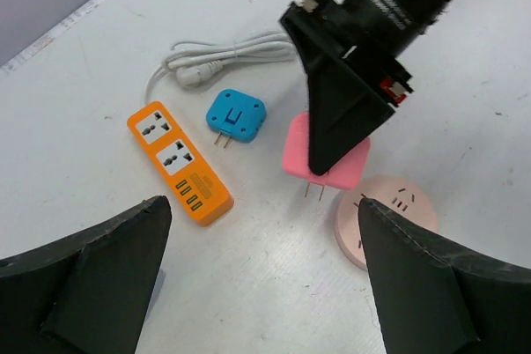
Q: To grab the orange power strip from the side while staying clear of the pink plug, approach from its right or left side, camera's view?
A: Left.
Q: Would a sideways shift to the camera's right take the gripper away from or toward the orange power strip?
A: Away from.
